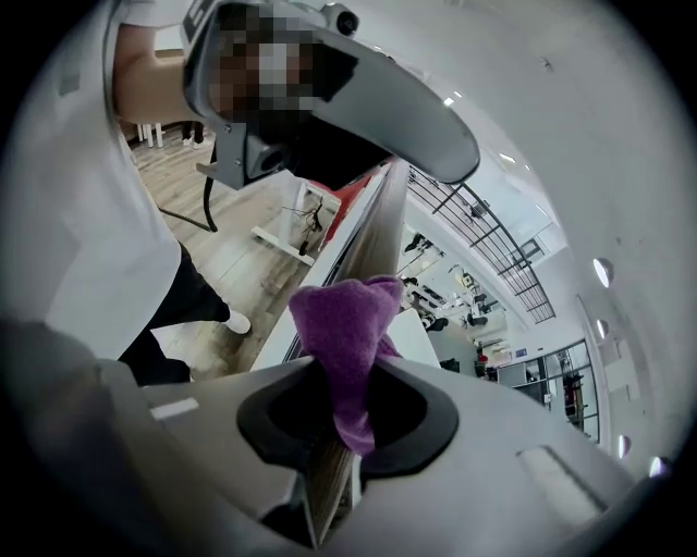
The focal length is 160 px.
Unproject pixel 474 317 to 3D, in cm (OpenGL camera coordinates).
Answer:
(544.6, -198.0, -633.1)

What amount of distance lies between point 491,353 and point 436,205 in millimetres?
6226

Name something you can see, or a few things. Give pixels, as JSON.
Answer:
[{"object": "rail", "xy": [376, 256]}, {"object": "cloth", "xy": [347, 332]}]

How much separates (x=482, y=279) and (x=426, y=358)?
2.92 m

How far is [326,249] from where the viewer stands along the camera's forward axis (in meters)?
1.31

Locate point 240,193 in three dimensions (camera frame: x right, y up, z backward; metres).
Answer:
(-1.084, 0.767, -1.280)

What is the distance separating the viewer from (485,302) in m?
6.68

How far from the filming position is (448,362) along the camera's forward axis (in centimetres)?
348.1

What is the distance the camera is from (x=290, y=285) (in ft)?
3.63

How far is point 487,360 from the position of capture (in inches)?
195.47

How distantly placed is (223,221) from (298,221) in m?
0.65

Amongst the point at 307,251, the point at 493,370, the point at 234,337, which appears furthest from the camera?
the point at 493,370

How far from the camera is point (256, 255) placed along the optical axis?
43.00 inches

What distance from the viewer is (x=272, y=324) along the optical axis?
0.93 m

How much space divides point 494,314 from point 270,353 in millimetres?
8104

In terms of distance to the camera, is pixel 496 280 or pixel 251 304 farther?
pixel 496 280

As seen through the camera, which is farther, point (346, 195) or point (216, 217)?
point (216, 217)

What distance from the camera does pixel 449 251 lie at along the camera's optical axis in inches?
125.64
